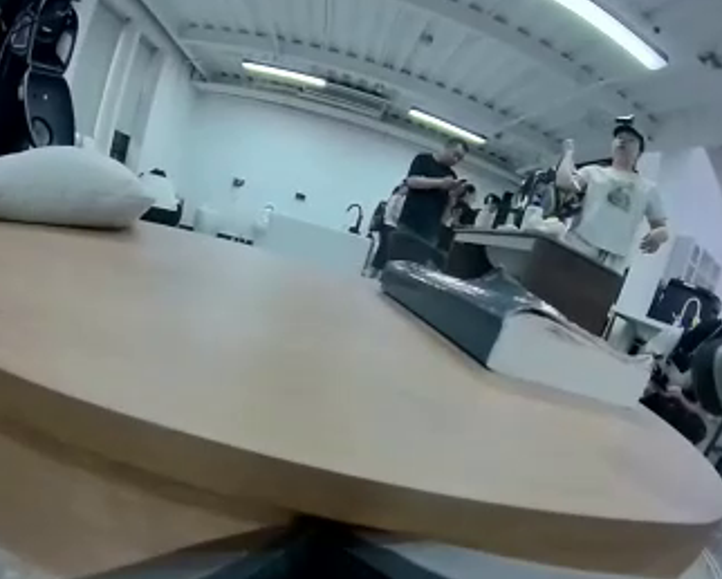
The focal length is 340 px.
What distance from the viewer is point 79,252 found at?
0.189m

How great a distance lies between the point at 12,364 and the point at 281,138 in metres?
5.253

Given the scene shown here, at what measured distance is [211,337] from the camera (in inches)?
4.67

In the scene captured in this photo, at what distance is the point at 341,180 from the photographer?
4905 mm

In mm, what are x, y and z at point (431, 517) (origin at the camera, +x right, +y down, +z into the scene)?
(20, 57, 74)

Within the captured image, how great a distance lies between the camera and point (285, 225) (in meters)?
2.295

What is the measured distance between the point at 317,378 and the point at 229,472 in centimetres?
5.1

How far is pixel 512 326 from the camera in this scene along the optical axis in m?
0.205

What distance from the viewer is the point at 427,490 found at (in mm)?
71

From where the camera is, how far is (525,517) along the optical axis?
75mm

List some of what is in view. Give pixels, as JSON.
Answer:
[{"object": "pale wooden panel", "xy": [86, 508]}]

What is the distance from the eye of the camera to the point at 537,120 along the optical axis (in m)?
4.250

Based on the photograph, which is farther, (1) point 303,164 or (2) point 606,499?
(1) point 303,164

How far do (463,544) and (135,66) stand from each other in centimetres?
528.3

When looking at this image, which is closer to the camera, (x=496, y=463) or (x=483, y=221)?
(x=496, y=463)

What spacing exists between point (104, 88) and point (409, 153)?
12.996ft

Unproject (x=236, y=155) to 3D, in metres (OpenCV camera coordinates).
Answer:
(-1.726, -1.973, 4.678)

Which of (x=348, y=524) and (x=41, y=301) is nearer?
(x=348, y=524)
